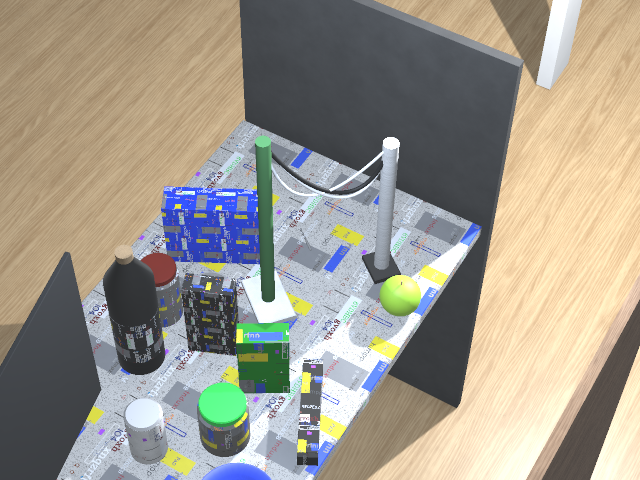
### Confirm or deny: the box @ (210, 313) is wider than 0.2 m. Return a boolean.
false

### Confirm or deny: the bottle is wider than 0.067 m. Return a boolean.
true

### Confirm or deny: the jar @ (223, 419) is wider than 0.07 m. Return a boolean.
true

